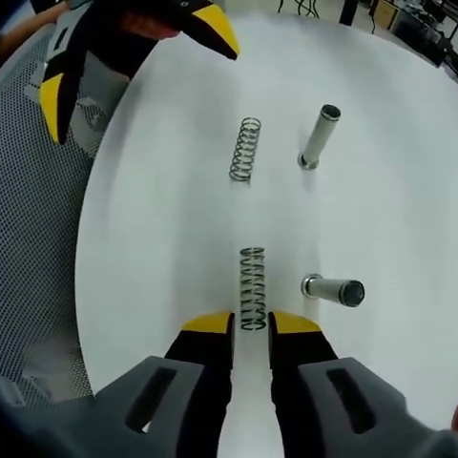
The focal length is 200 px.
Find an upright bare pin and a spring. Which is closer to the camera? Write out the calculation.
Upright bare pin: at (332, 291), depth ≈ 8.0 cm
Spring: at (253, 284), depth ≈ 12.4 cm
Depths: 8.0 < 12.4
Closer: upright bare pin
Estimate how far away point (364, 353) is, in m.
0.109
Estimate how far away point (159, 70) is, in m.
0.186
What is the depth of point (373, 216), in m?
0.135
